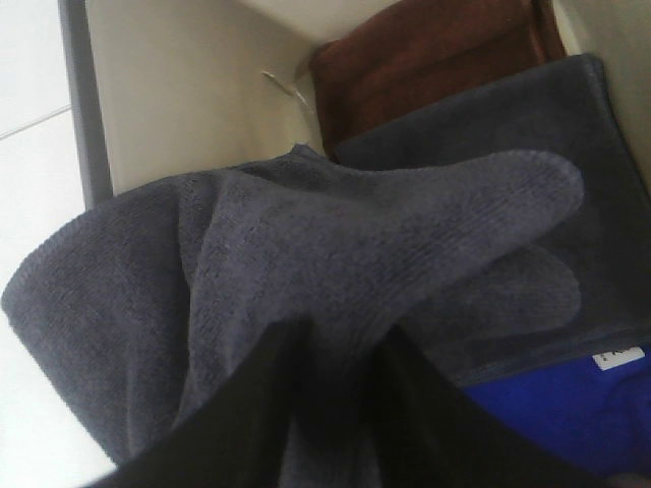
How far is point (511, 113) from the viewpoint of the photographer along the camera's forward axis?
31.0 centimetres

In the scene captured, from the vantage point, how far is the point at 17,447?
446mm

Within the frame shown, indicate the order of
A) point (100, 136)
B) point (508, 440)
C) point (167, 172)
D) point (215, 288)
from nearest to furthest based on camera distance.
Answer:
point (508, 440), point (215, 288), point (100, 136), point (167, 172)

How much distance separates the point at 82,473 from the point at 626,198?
0.446m

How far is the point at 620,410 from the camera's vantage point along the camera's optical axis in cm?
29.8

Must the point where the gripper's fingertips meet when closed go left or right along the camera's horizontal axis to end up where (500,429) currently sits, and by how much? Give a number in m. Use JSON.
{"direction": "right", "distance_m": 0.025}

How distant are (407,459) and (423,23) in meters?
0.311

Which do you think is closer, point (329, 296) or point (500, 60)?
point (329, 296)

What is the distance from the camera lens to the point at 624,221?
0.921 feet

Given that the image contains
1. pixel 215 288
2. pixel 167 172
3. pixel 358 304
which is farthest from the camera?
pixel 167 172

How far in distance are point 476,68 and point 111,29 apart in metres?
0.220

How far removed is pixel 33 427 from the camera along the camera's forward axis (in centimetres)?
44.3

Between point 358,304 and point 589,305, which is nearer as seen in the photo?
point 358,304

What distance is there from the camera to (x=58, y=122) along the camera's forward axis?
1.570 ft

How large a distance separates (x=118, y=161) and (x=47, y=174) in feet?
0.999

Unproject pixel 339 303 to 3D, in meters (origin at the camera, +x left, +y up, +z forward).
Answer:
(-0.003, -0.016, 0.105)

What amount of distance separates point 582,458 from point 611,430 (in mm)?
24

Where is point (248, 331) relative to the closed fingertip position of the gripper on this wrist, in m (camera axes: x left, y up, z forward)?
(0.019, 0.006, 0.004)

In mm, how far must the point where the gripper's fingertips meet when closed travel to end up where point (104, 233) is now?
94

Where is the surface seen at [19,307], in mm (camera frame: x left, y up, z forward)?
(101, -27, 170)

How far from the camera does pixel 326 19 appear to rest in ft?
1.213

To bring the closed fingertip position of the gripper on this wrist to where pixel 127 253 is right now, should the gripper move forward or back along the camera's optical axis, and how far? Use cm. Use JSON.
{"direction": "forward", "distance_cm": 4.9}

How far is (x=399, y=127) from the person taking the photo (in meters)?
0.333

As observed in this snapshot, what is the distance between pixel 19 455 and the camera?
1.457 feet

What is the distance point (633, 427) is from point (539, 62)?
22.3 cm

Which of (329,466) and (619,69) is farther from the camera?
(619,69)

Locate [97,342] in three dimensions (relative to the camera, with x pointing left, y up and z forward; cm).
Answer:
(7.5, -3.8, 16.8)
